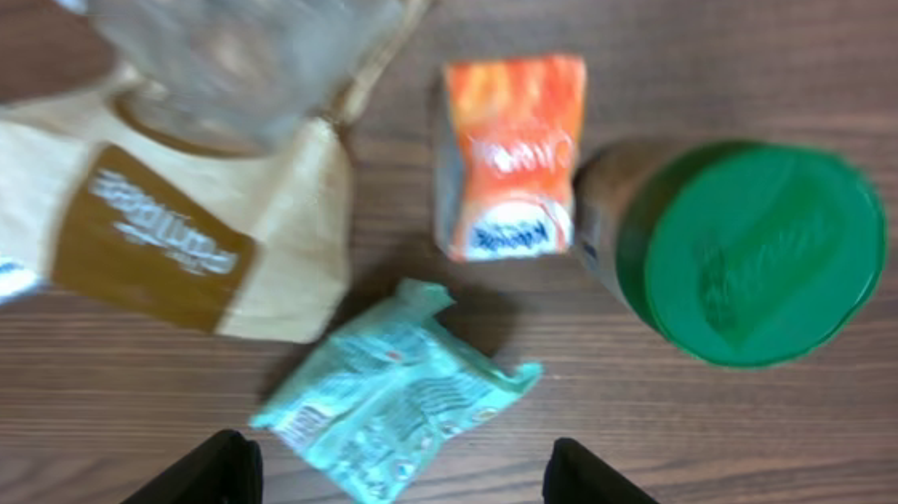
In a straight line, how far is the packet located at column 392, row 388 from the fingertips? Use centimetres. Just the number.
13.8
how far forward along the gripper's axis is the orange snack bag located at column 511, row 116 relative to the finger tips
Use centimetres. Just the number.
12.3
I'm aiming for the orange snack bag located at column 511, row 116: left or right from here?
right
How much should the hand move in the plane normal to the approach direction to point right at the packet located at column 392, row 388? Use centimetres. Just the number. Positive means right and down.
(-0.2, 7.4)
